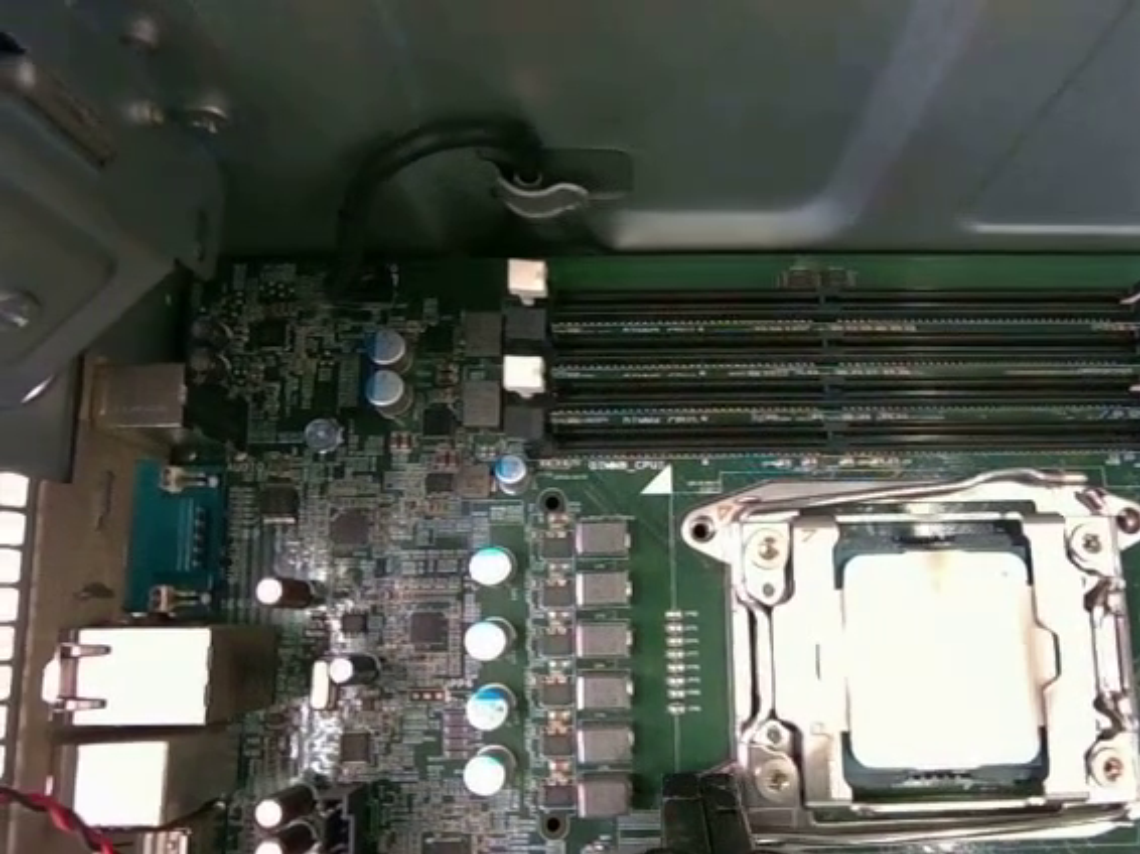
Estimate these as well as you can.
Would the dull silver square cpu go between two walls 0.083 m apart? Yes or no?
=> yes
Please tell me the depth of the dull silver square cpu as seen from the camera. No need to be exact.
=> 0.16 m
